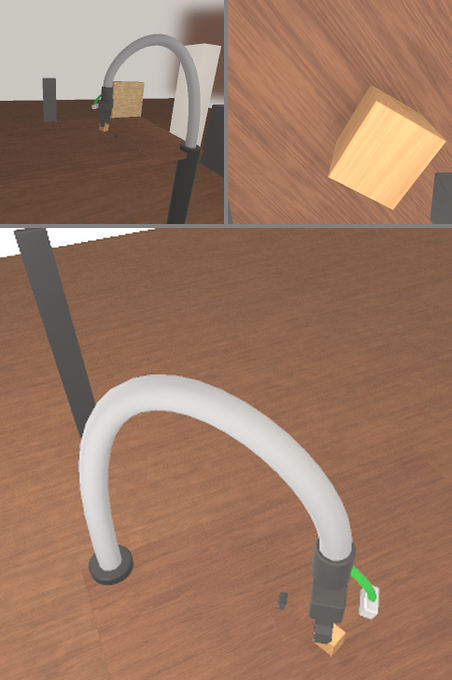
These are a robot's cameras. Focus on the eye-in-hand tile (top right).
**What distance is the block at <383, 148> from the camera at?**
92mm.

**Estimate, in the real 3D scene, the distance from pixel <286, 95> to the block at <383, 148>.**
67mm.

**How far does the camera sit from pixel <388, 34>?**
114mm.

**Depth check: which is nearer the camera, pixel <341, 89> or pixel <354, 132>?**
Pixel <354, 132>.

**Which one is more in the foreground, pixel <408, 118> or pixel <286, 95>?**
Pixel <408, 118>.

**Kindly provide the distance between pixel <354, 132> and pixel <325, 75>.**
44mm.

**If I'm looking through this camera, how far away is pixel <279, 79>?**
126mm.

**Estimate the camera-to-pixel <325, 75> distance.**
123mm.

